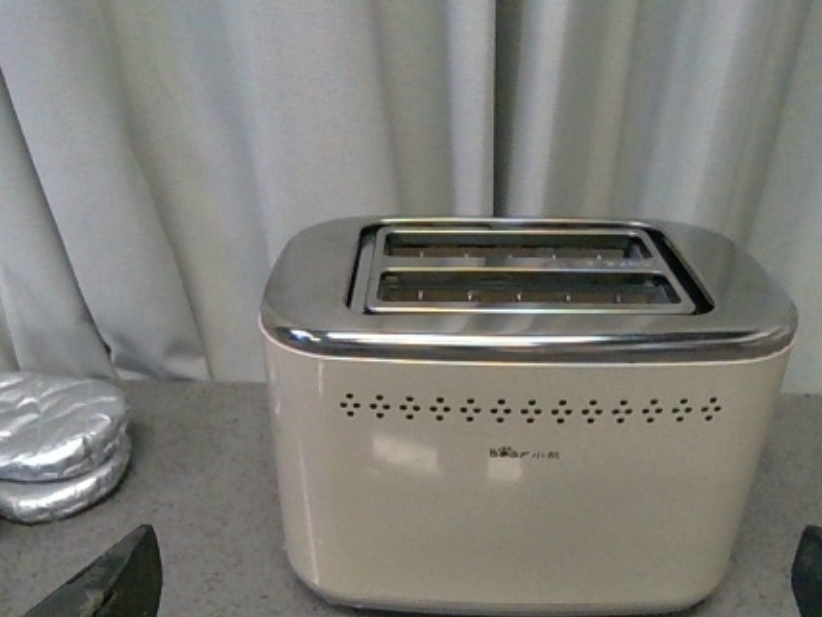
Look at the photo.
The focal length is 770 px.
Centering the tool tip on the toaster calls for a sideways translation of five centimetres to the right.
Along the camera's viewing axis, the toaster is thirty-three centimetres out.
